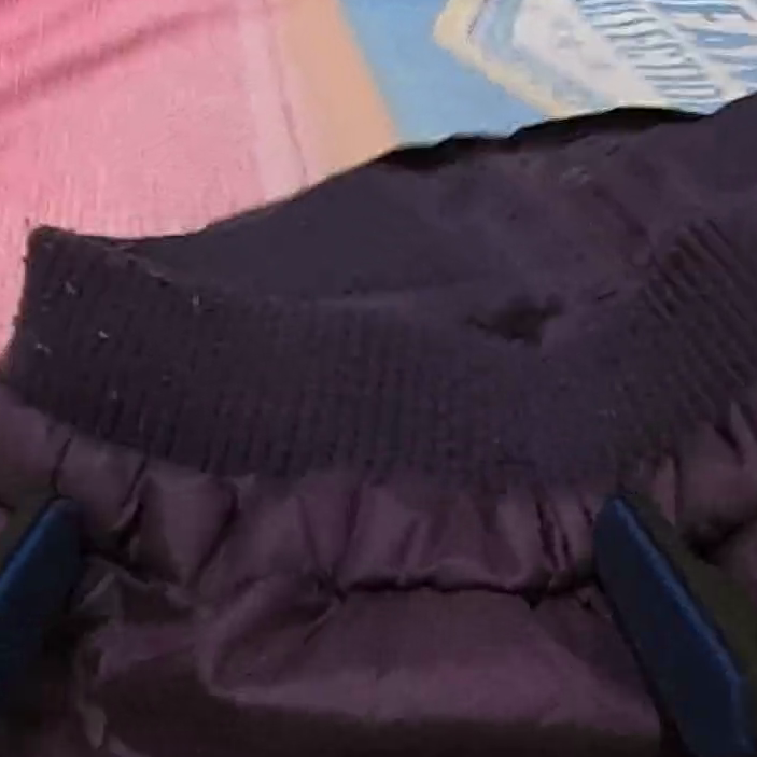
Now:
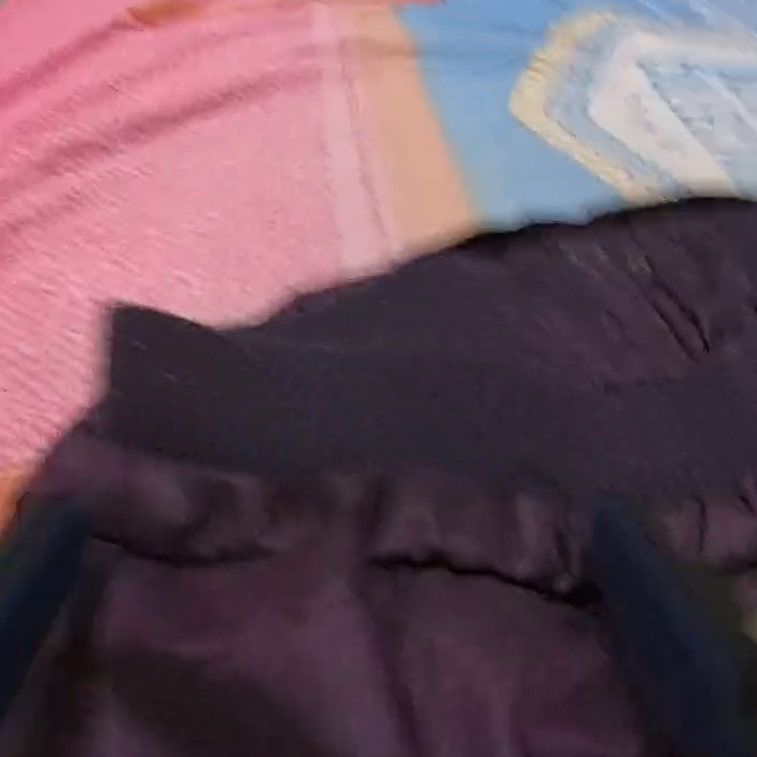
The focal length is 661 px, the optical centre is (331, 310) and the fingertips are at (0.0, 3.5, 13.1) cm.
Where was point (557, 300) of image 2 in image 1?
[480, 217]
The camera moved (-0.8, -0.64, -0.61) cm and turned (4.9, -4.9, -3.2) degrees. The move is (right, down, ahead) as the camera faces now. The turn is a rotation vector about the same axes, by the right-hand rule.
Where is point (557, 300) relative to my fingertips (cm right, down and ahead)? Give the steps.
In image 1: (480, 217)
Lens distortion: too large to triangulate
Depth by eye ≈ 22.8 cm
Right of the camera ≈ 8.1 cm
Down from the camera ≈ -0.3 cm
From the fingertips = (right, down, depth) - fingertips = (8.1, -0.3, 22.8) - (0.0, 3.5, 13.1) = (8.1, -3.8, 9.7) cm
Between the fingers? no
